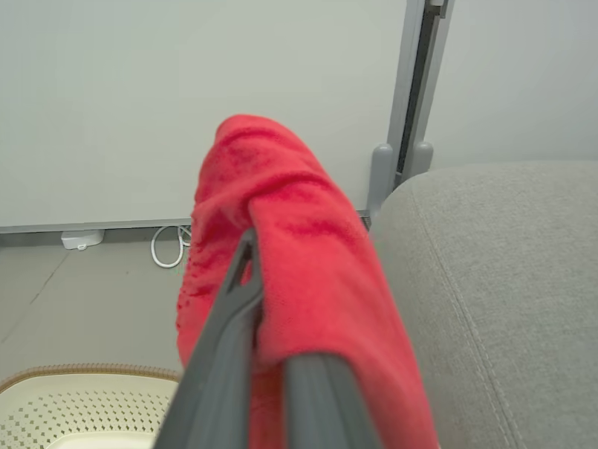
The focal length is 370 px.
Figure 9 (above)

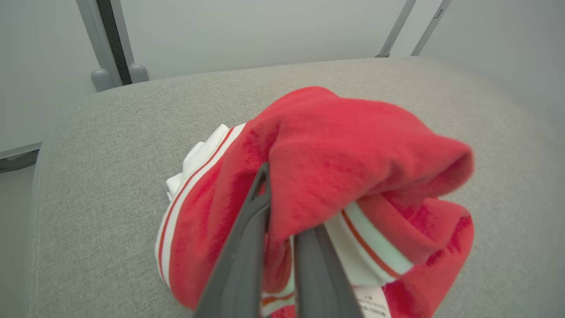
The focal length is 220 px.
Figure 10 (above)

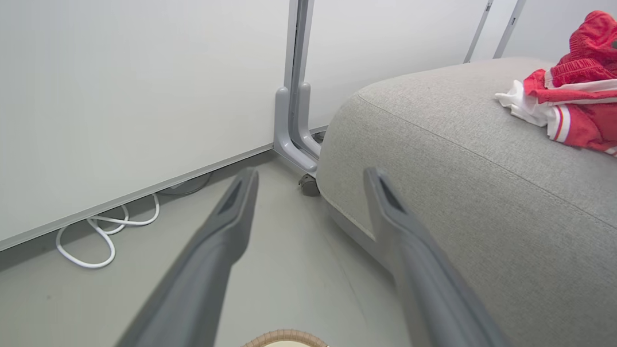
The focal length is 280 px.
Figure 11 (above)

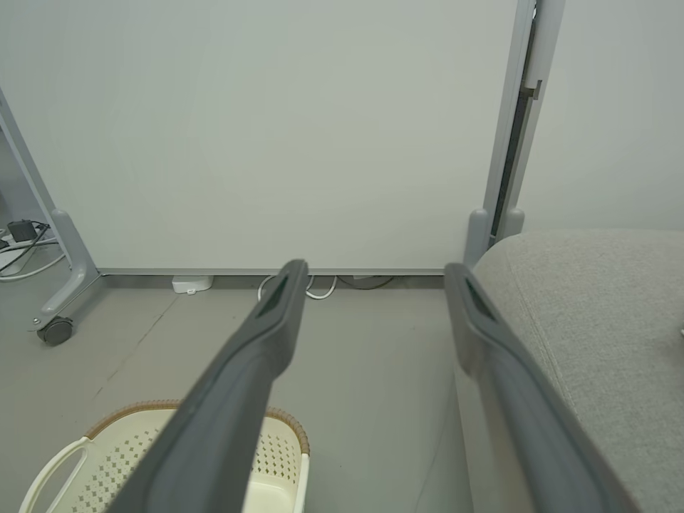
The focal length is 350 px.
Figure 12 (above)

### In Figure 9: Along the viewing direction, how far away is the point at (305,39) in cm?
Approximately 61.3 centimetres.

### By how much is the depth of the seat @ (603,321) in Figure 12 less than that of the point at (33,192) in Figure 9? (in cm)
46.5 centimetres.

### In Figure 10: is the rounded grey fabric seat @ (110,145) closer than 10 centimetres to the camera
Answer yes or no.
No.

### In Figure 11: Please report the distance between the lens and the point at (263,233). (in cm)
Approximately 65.1 centimetres.

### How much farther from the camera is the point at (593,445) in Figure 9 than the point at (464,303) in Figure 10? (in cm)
4.1 centimetres.

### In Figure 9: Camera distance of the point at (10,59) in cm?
Approximately 58.7 centimetres.

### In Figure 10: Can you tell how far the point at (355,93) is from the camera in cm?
Approximately 35.7 centimetres.

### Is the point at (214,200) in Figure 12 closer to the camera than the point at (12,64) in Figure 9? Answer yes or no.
No.

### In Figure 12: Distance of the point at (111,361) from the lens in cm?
Approximately 77.5 centimetres.

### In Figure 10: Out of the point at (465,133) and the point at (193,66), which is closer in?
The point at (465,133).

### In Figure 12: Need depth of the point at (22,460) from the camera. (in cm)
Approximately 60.3 centimetres.

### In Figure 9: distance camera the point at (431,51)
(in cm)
Approximately 63.9 centimetres.

